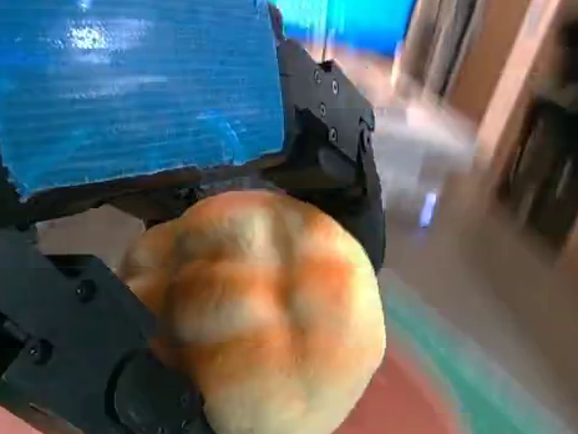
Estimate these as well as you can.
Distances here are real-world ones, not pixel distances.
the spot at (318, 420)–the spot at (175, 327) distance:
0.036 m
the spot at (289, 196) depth from viewpoint:
0.117 m
the spot at (318, 420) depth estimate:
0.100 m
deeper of the spot at (253, 203) and the spot at (370, 428):
The spot at (370, 428)
depth reading for the spot at (193, 262):
0.110 m
the spot at (175, 327) compared to the spot at (379, 387), nearer:
The spot at (175, 327)
